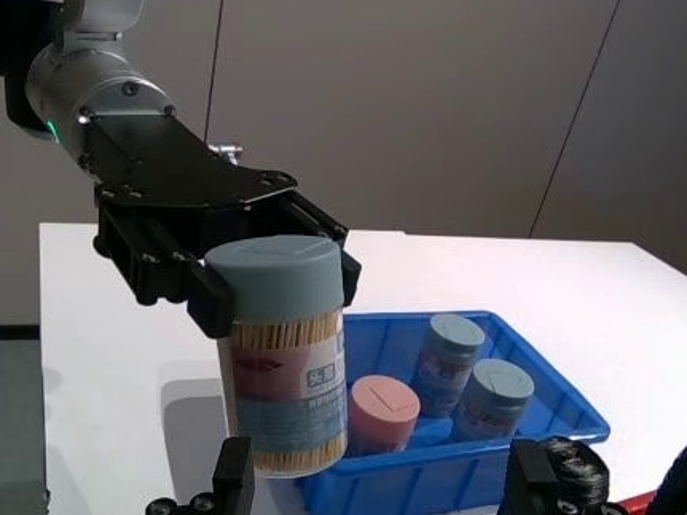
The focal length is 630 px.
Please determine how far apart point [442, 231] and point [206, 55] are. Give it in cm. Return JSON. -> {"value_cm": 81.3}
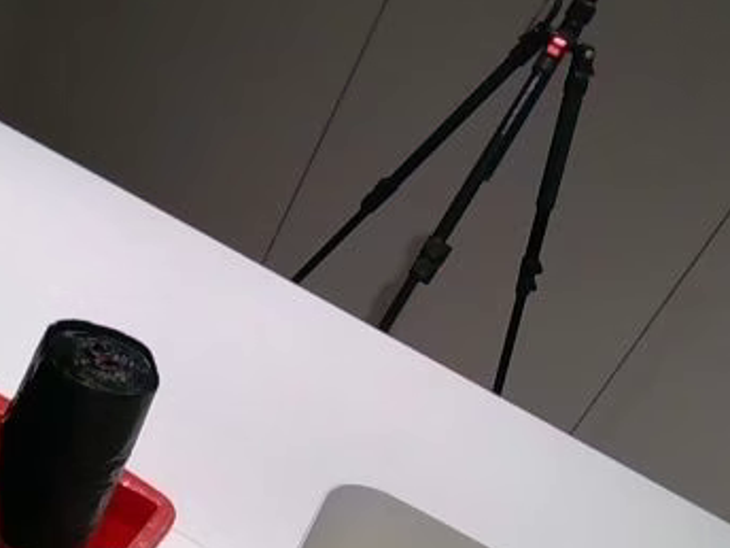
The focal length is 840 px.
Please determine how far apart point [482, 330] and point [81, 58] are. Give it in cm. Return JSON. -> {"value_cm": 124.7}
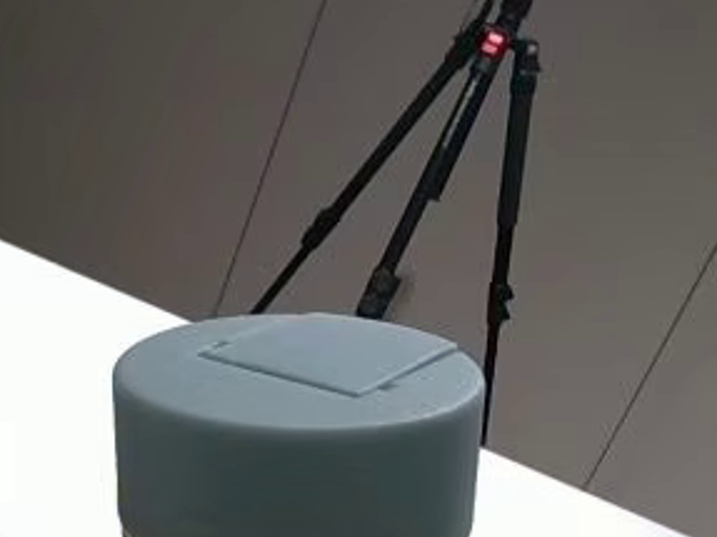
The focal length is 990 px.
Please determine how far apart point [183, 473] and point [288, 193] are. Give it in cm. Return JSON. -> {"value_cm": 203.8}
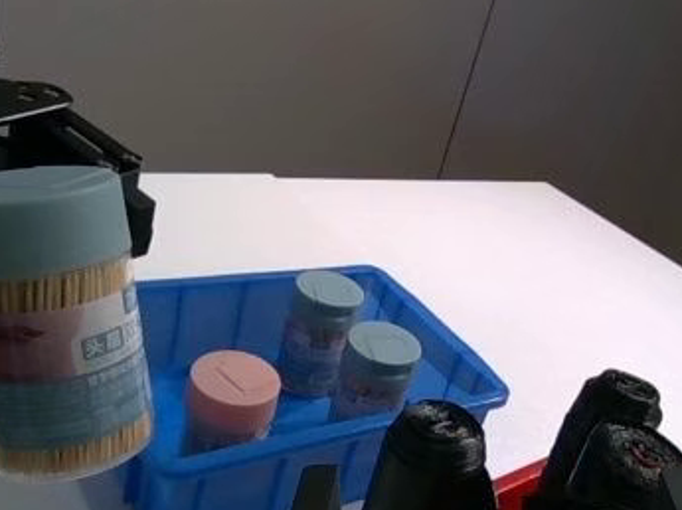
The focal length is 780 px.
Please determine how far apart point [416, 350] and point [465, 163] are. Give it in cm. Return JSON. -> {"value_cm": 154.4}
